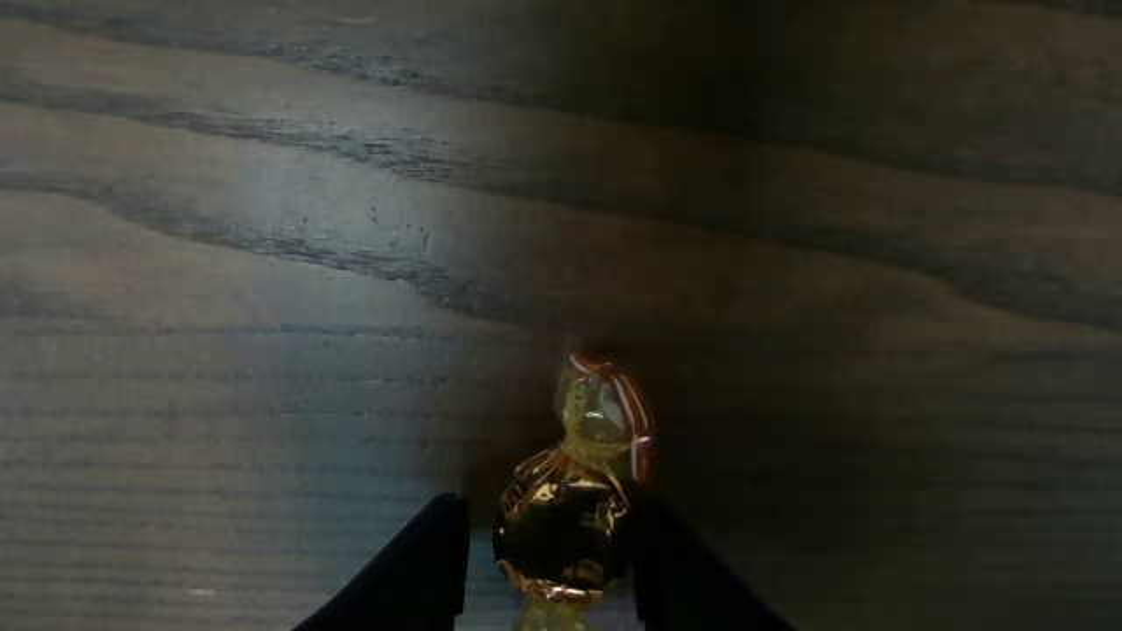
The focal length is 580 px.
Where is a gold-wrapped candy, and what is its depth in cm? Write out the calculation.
Position in the image: (563, 505)
Edges: (513, 480), (628, 512)
Apparent span = sqrt((628 - 513)**2 + (512 - 480)**2) = 119 px
Real span ~ 1.8 cm
Distance from the camera = focal length * real span / apparent span = 580 * 1.8 / 119 = 8.8 cm
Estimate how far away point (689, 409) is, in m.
0.099
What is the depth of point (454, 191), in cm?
9.1
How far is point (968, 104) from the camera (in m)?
0.089
